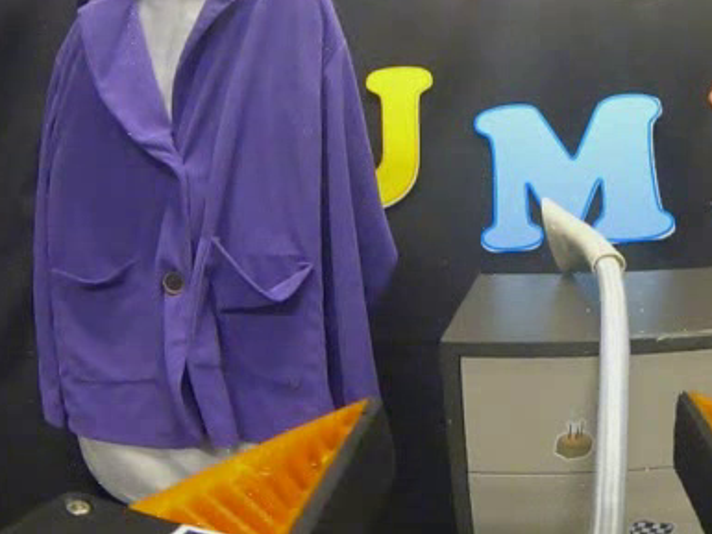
Input: Identify the one closer to the camera: point column 60, row 36 or the purple jacket at column 211, row 207. Reply in plain English.
Output: From the camera's viewpoint, the closer of point column 60, row 36 and the purple jacket at column 211, row 207 is the purple jacket at column 211, row 207.
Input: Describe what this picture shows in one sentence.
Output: A purple jacket hangs on a white form beside a grey drawer unit with a pale hose and nozzle in front of it, while colourful letters decorate the black wall behind and orange gripper fingers show at the bottom.
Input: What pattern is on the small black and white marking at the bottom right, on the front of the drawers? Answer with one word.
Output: Checkered
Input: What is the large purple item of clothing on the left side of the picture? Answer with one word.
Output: Jacket
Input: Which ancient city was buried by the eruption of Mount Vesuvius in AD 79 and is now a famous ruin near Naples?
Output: The city was Pompeii.
Input: Tell me which of point column 211, row 449 and point column 583, row 416 sits nearer to the lens. Reply in plain English.
Output: Of point column 583, row 416 and point column 211, row 449, the one nearer the lens is point column 583, row 416.
